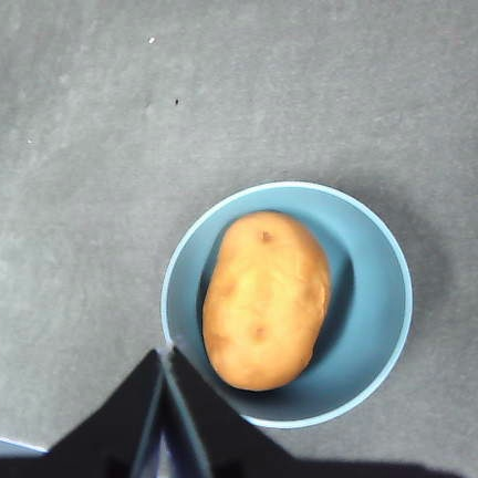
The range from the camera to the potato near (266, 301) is 234 mm.
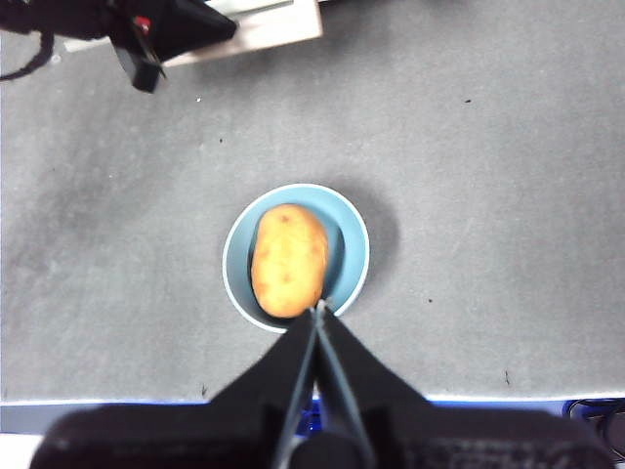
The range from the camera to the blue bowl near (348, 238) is 371 mm.
